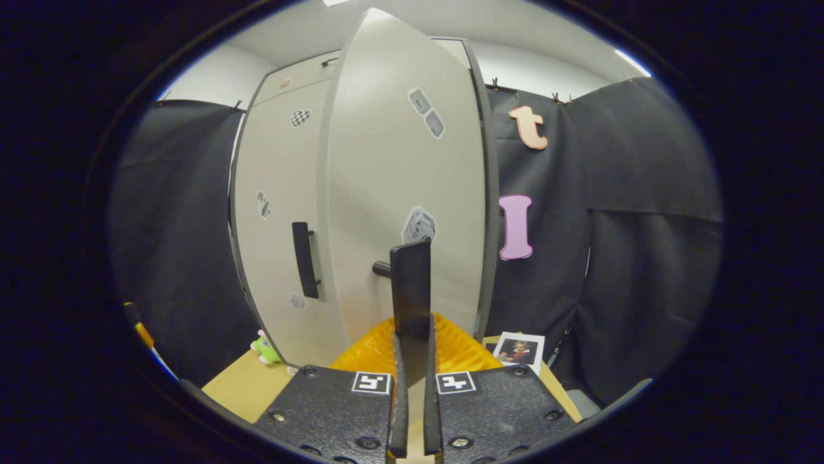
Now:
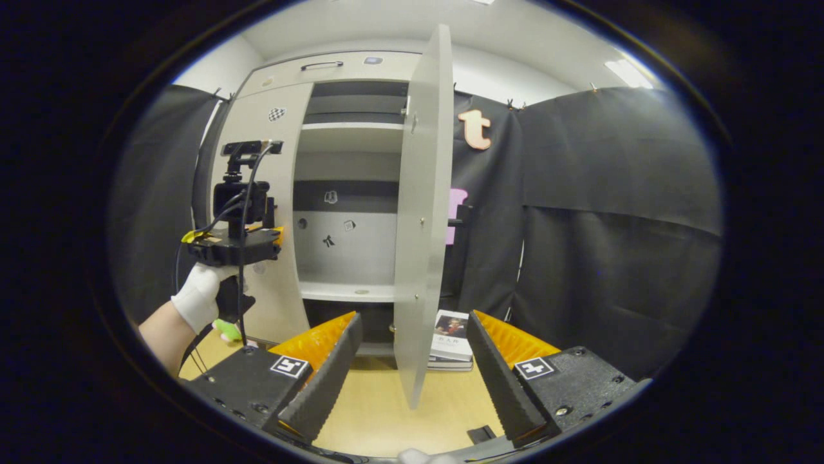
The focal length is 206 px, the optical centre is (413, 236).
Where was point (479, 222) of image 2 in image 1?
[544, 231]
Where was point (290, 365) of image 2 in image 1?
on the gripper
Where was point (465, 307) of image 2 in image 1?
[527, 326]
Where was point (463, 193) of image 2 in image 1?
[526, 200]
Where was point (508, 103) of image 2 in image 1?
[554, 97]
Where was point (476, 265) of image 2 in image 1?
[541, 278]
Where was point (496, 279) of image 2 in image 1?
[560, 293]
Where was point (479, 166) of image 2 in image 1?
[540, 168]
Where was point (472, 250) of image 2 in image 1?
[537, 262]
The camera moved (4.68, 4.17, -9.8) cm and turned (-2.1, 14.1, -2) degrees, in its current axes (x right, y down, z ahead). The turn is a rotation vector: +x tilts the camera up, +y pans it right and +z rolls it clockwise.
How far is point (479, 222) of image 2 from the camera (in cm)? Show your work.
Match in image 1: (544, 231)
Lens distortion: too large to triangulate
Depth by eye ≈ 104.7 cm
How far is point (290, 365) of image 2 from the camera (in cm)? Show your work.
Match in image 1: it moves with the camera, so can't triangulate
Depth by eye ≈ 6.1 cm
